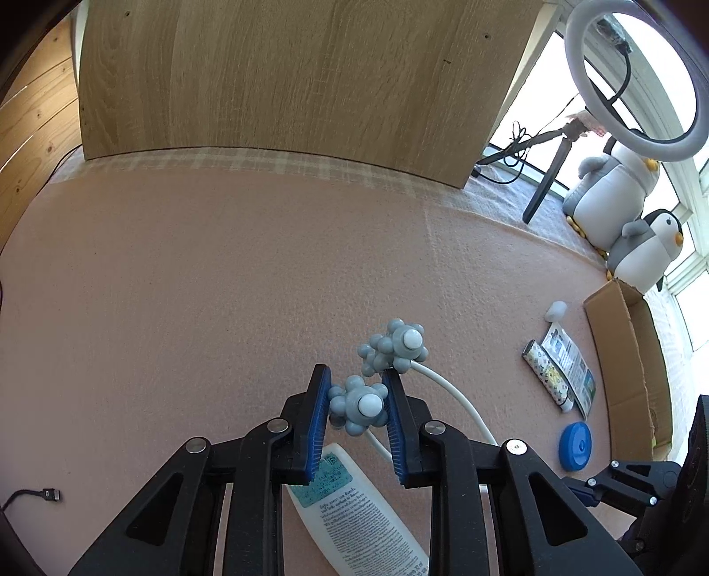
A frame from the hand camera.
At what distance from the camera does pixel (404, 80) appear? (in millimeters)
Answer: roughly 213 millimetres
Camera-to-pixel (389, 153) range? (in millimeters)
Answer: roughly 282 millimetres
Check whether the distance from the camera to pixel (319, 212) exceeds 100 millimetres. Write 1 for yes and 0 for no.
Answer: 1
What's the camera depth reading for pixel (441, 222)? (in millimeters)
Answer: roughly 267 millimetres
How far away does pixel (561, 406) sit from the point where this was shot? (in millimeters)
Answer: roughly 189 millimetres
Which is more close to camera, pixel (368, 500) or pixel (521, 101)?
Answer: pixel (368, 500)
